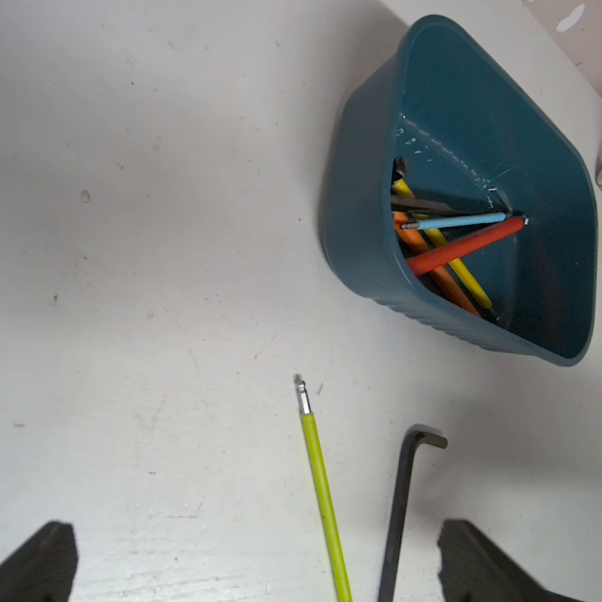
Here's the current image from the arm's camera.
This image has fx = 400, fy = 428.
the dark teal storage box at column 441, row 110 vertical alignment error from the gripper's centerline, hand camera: 7.9 centimetres up
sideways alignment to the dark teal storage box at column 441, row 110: 13.0 centimetres to the right
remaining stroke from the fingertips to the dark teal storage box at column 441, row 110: 25.1 centimetres
